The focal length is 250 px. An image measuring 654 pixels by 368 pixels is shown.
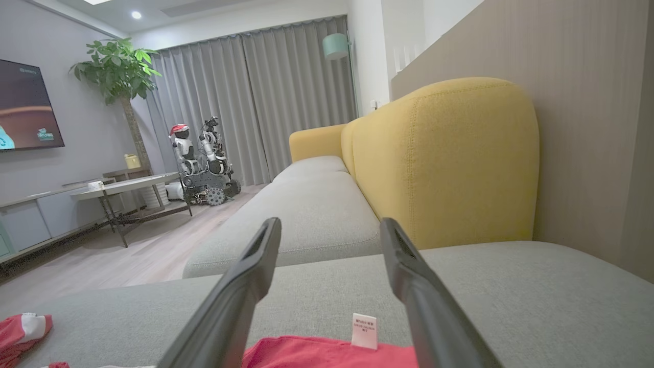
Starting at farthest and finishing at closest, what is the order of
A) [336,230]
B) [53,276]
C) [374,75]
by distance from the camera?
[374,75], [53,276], [336,230]

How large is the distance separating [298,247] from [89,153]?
3.16 meters

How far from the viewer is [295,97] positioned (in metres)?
3.52

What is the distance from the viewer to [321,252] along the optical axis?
0.62 m

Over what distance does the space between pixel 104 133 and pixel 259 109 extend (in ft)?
6.01

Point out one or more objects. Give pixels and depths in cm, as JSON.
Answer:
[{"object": "yellow backrest", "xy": [444, 163], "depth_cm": 52.4}, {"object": "low table", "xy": [122, 189], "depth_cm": 184.4}]

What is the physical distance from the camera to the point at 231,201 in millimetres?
2924

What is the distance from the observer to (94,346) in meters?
0.32

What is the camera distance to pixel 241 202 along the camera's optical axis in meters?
2.81

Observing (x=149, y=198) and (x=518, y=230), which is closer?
(x=518, y=230)

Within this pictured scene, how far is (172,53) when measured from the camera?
3.39 meters

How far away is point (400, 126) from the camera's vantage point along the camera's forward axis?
1.834 ft

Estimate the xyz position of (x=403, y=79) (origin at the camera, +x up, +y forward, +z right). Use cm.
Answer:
(72.7, 145.9, 43.8)

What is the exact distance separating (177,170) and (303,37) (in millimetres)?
2626

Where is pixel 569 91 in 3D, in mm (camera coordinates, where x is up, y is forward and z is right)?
(213, 453, 454)

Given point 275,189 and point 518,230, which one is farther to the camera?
point 275,189

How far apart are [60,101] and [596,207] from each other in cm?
370.5

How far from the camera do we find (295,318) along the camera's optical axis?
1.036 ft
